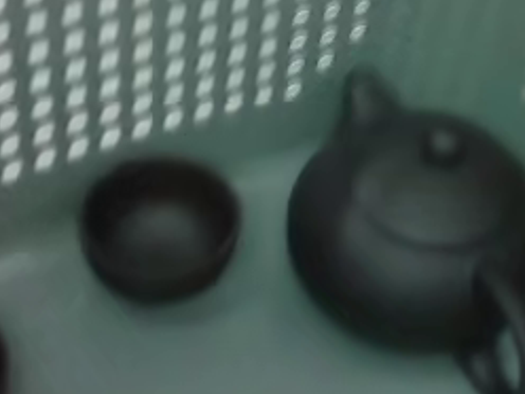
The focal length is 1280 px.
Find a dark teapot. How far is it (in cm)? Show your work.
Location: (415, 217)
Endpoints: (387, 344), (496, 140)
Size in pixels = sqrt((496 - 387)^2 + (344 - 140)^2) = 231 px
True size: about 6.9 cm
Distance from the camera = focal length * true size / size in pixels = 1280 * 6.9 / 231 = 38.2 cm
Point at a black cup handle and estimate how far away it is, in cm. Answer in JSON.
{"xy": [481, 365], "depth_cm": 38.1}
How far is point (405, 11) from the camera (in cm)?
41.5
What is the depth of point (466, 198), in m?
0.374
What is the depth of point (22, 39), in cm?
34.9
